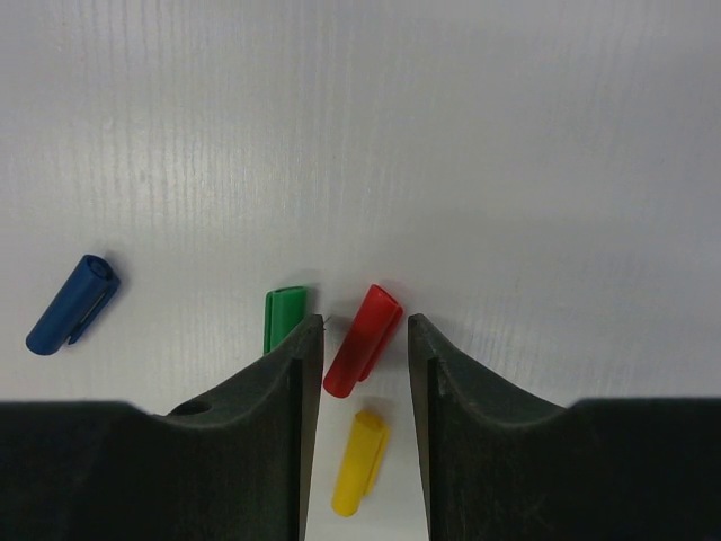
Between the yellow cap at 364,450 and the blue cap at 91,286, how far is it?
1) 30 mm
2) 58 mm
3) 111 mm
3) 111 mm

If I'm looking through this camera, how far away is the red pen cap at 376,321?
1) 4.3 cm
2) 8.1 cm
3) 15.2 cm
3) 15.2 cm

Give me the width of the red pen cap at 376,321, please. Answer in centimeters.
1.4 cm.

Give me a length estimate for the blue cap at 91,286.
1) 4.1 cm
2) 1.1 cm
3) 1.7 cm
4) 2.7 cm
1) 4.1 cm

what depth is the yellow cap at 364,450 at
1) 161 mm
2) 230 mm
1) 161 mm

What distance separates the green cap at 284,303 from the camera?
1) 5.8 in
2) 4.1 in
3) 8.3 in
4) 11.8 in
1) 5.8 in

